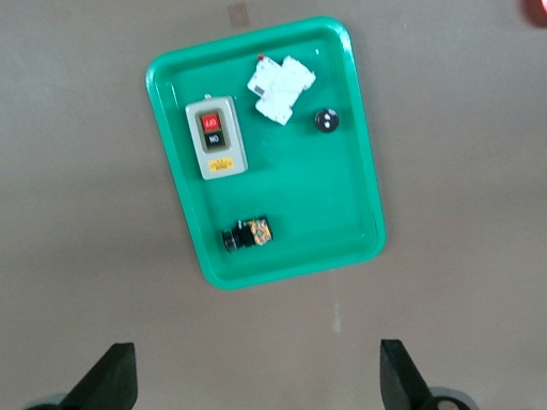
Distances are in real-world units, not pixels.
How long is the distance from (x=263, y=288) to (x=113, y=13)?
42.9 centimetres

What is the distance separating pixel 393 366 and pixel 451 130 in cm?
49.6

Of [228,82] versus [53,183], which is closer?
[228,82]

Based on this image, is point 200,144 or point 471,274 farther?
point 471,274

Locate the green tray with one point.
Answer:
[357,177]

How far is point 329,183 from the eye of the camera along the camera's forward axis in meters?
0.580

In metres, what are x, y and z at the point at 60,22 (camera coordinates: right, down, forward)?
(-0.273, -0.234, 0.529)

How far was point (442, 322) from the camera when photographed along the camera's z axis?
0.638 m

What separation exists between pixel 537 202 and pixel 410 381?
0.576m

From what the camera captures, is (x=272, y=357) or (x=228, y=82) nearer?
(x=228, y=82)

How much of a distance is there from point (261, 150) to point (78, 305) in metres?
0.370

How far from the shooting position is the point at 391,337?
2.125ft

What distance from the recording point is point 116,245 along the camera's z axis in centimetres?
61.4

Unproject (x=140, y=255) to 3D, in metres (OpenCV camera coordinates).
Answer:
(-0.195, 0.074, 0.617)

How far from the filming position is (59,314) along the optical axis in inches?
25.52

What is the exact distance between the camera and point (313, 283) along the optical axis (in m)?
0.624

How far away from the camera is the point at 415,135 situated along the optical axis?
0.558 meters

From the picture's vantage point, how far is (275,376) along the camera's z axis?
672mm
